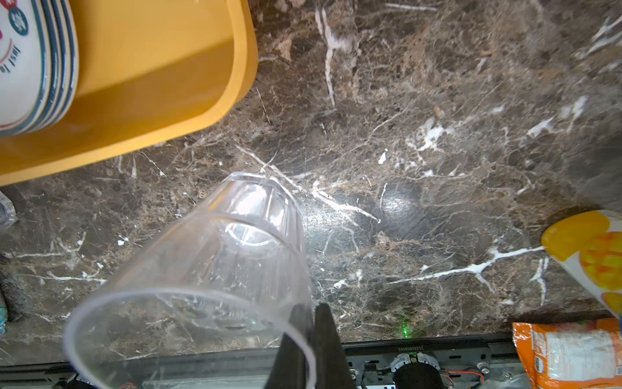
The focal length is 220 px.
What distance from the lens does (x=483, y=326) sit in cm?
28.6

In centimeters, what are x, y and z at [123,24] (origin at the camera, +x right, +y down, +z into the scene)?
(-16.4, -13.7, 19.0)

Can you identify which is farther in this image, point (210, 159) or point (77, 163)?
point (210, 159)

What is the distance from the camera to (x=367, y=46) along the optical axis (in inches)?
7.19

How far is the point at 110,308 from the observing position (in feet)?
0.20

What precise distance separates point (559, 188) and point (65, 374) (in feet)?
2.70

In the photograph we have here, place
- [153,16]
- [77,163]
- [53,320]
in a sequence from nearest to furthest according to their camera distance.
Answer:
[77,163] → [153,16] → [53,320]

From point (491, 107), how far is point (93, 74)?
1.209 feet

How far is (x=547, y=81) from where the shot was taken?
0.18 meters

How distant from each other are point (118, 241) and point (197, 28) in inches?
10.82

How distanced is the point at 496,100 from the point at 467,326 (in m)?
0.27

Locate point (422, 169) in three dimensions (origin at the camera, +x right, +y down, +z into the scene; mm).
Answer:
(111, -21, 217)

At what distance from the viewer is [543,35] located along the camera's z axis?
6.66 inches

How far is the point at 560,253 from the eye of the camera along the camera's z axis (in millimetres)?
213

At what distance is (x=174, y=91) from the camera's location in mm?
207

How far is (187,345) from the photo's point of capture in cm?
9.0

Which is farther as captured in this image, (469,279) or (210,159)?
(469,279)
